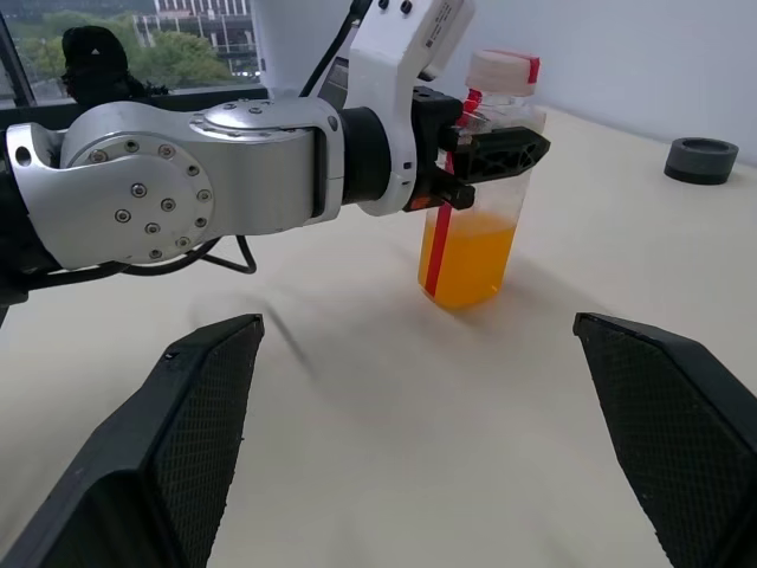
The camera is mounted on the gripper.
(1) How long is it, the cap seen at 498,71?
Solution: From one end to the other, the cap seen at 498,71 is roughly 3.6 cm.
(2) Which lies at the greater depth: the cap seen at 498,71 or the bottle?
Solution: Between the bottle and the cap seen at 498,71, the one that lies farther from the camera is the bottle.
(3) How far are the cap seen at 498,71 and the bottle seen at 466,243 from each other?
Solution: Measured point to point, the cap seen at 498,71 and the bottle seen at 466,243 are 10.1 cm apart.
